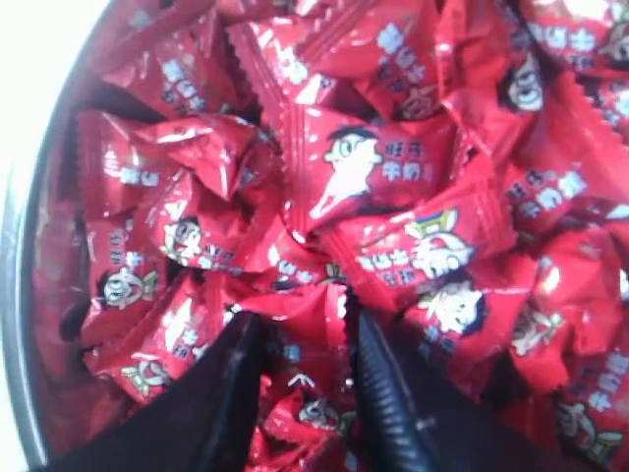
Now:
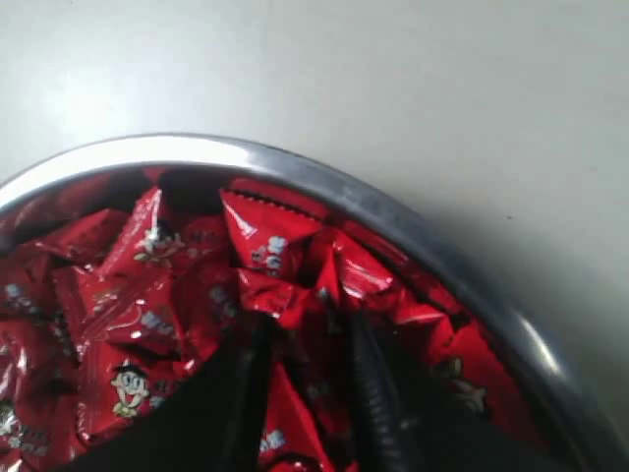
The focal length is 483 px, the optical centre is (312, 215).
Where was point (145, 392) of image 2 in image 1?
[376, 158]
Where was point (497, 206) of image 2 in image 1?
out of view
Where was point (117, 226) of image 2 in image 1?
out of view
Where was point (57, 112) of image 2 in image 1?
out of view
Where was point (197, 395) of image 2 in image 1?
on the gripper
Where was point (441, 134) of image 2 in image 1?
out of view
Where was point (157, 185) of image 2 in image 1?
out of view
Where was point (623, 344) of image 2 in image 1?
out of view
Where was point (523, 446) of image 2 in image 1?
on the gripper
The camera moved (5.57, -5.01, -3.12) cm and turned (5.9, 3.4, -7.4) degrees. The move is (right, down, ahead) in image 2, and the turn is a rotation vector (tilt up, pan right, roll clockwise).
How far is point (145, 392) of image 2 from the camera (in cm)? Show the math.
Match in image 1: (376, 158)
Lens distortion: small
Without the rotation = (376, 158) rotated by (-5.9, -3.4, 7.4) degrees = (350, 215)
Parallax in x = 350 - 145 = 205 px
Pixels from centre = 350 - 312 = 38 px
Depth = (focal length · move right - pixels from centre · move ahead) / parallax = (483 · 5.57 - 38 · (-3.12)) / 205 = (2690.31 - (-118.56)) / 205 = 2808.87 / 205 = 13.7 cm
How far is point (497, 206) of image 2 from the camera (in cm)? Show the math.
Match in image 1: out of view, so can't triangulate
Depth ≈ 13.1 cm
